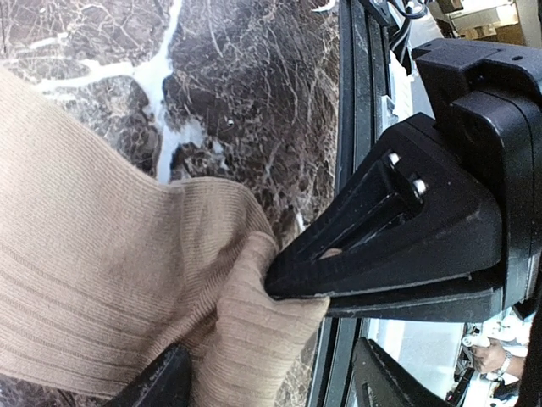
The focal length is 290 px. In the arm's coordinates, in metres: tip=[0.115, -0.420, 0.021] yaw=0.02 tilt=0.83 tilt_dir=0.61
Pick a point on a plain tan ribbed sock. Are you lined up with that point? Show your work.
Plain tan ribbed sock: at (119, 262)
Spot straight below the gripper: (270, 358)
Gap right in the image ≈ -0.042 m
Gap up in the image ≈ 0.037 m
Image right, in the arm's axes = (cos(yaw), sin(yaw)) = (cos(0.02), sin(0.02)) = (1.000, 0.020)
Image up, in the arm's axes = (-sin(yaw), cos(yaw)) = (-0.020, 1.000)
Move = gap right × image right + gap up × image up = -0.042 × (1.000, 0.020) + 0.037 × (-0.020, 1.000) = (-0.043, 0.036) m
Target = tip + move = (0.115, -0.420) + (-0.043, 0.036) = (0.072, -0.384) m
Distance to move = √((-0.043)² + 0.036²) = 0.056 m
Lined up (within 0.02 m)? 0.056 ≥ 0.02, so no
